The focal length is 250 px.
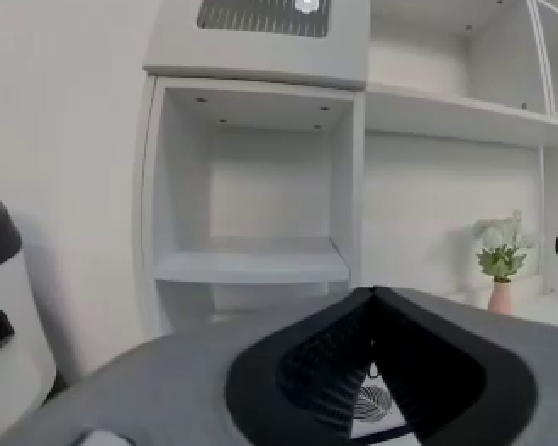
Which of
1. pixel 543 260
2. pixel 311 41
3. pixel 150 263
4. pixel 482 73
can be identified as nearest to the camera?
pixel 311 41

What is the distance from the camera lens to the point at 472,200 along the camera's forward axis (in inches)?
21.54

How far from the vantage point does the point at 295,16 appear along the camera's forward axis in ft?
0.921

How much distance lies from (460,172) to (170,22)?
0.688 metres

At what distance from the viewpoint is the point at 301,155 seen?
545mm

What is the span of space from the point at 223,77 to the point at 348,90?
16.6 centimetres

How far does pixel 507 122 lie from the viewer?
32.4 centimetres

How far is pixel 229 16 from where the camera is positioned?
28.7 cm

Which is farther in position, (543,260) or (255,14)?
(543,260)

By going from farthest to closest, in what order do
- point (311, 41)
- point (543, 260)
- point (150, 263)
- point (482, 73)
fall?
point (543, 260)
point (482, 73)
point (150, 263)
point (311, 41)

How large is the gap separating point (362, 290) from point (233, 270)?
26.4 centimetres

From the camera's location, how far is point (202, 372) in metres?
0.069

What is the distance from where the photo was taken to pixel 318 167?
1.791 ft

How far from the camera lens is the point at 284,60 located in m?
0.284

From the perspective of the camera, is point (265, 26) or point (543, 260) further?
point (543, 260)

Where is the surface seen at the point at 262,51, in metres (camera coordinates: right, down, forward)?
(-0.034, -0.208, 0.285)

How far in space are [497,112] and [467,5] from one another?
0.342m

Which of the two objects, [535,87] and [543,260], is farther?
[543,260]

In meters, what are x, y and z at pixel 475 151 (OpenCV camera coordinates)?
(0.517, -0.176, 0.526)

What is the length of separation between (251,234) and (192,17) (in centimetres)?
41.7

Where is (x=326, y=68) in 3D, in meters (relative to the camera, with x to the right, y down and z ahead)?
(0.049, -0.193, 0.282)

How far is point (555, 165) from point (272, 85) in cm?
83.3

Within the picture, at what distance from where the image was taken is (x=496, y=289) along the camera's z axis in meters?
0.464
